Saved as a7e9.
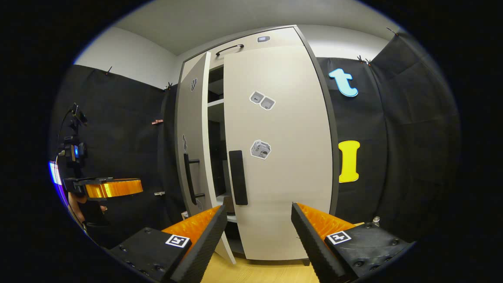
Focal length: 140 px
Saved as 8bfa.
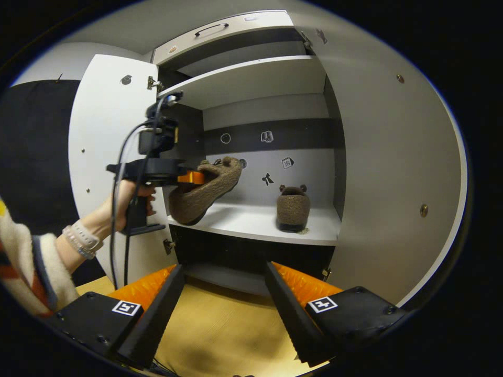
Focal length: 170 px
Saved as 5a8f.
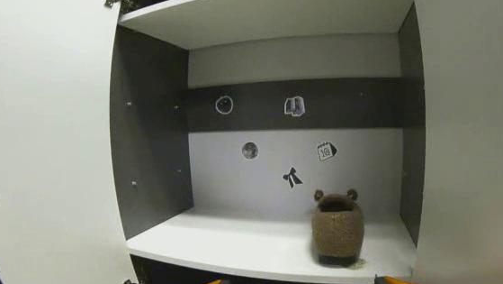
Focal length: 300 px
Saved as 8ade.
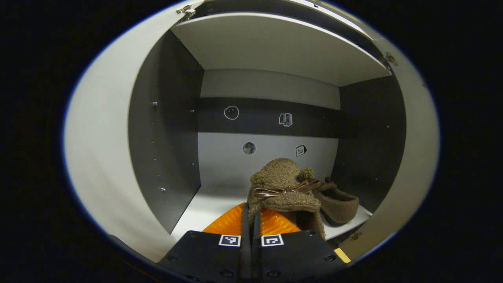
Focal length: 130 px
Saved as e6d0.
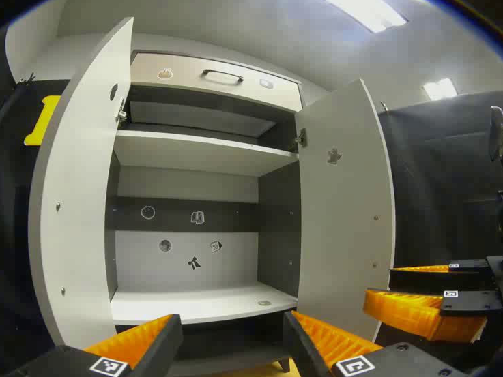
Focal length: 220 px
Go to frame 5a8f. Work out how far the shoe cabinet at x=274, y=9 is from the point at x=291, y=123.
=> 0.277 m.
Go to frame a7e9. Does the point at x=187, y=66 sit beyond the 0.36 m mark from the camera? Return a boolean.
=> True
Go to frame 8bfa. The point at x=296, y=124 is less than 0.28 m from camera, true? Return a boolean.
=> False
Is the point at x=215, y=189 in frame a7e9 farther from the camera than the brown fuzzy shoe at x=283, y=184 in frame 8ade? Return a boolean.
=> True
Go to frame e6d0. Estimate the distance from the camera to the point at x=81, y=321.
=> 0.152 m.
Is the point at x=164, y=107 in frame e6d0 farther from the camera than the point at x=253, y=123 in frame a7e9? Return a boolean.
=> True
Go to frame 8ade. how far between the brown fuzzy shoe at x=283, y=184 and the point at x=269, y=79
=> 0.358 m.
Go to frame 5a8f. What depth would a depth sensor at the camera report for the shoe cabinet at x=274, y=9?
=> 0.446 m.
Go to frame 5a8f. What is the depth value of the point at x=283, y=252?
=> 0.409 m.
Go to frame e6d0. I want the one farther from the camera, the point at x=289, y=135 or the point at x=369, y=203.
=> The point at x=289, y=135.
